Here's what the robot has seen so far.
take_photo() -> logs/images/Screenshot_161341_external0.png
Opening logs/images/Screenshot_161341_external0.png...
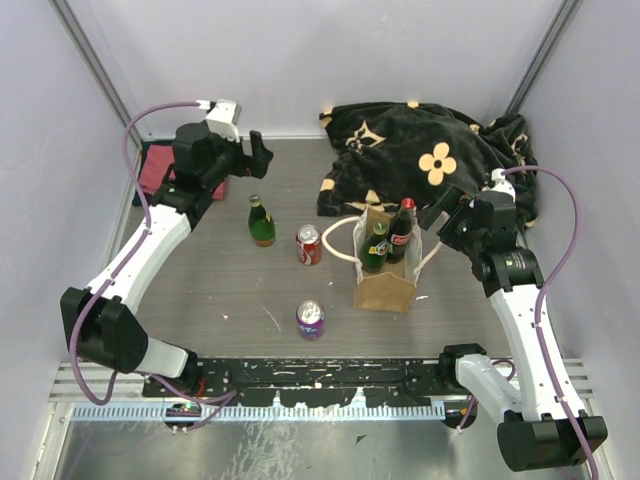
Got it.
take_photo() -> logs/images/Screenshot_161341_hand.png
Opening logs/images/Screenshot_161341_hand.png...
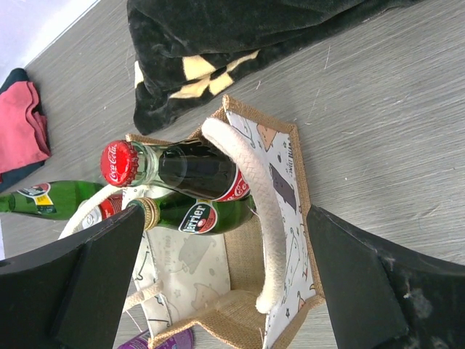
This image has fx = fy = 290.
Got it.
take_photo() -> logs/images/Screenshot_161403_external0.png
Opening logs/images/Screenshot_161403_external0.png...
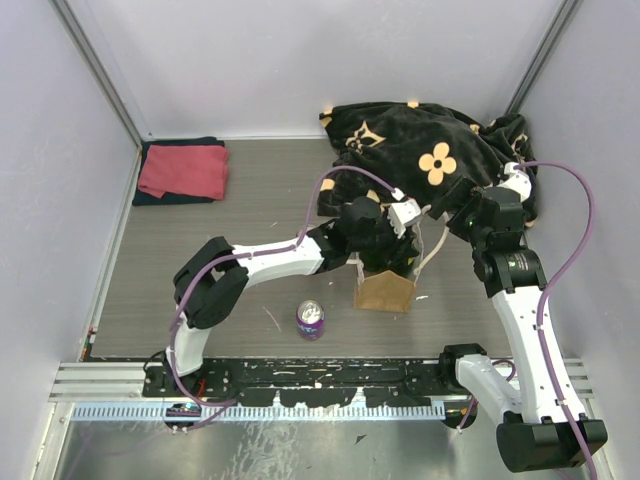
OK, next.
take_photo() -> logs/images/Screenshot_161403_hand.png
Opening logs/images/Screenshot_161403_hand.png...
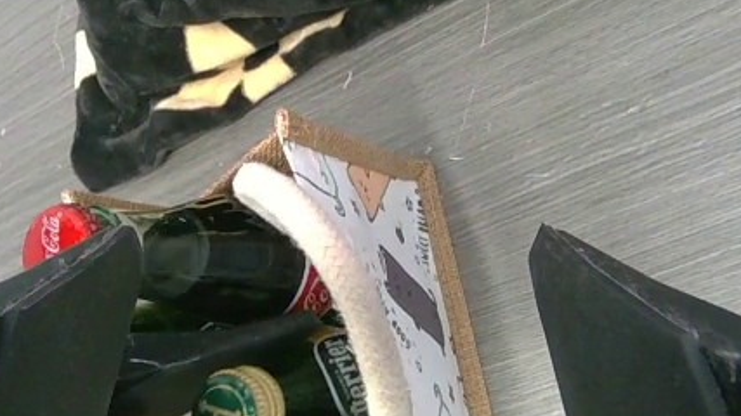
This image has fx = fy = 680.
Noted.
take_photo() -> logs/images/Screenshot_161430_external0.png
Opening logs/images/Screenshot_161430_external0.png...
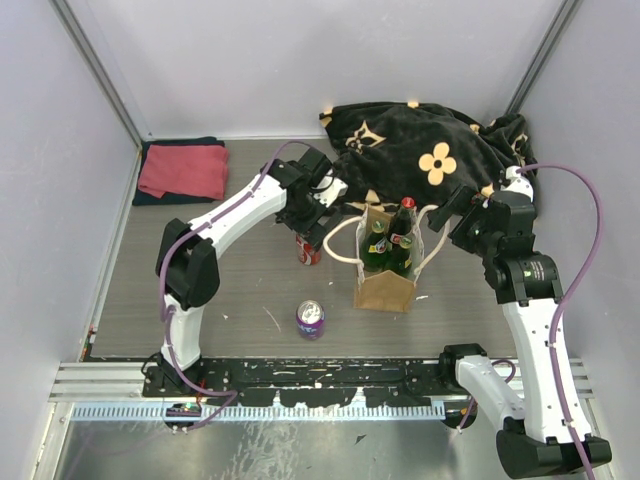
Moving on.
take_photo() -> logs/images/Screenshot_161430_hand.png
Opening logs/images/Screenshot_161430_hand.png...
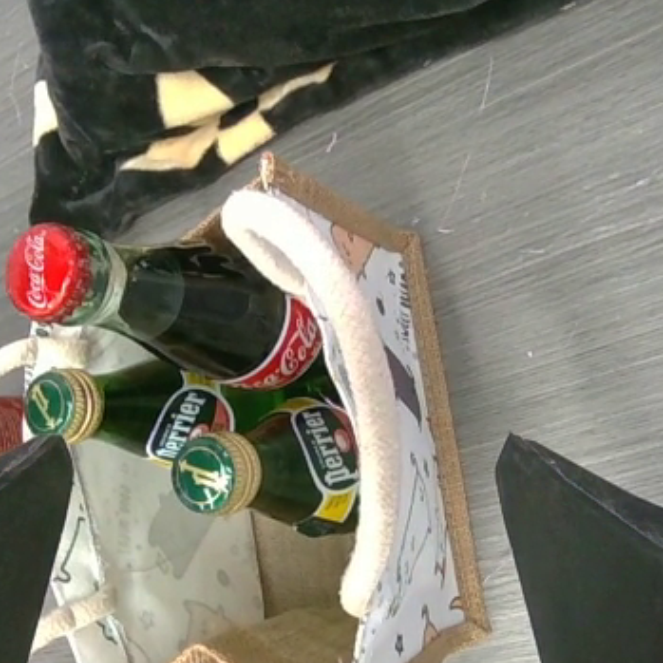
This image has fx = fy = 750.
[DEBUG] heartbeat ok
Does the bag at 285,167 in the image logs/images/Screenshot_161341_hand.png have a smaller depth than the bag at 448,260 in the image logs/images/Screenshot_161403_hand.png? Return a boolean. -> True
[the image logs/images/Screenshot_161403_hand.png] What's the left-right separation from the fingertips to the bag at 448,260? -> 62 mm right
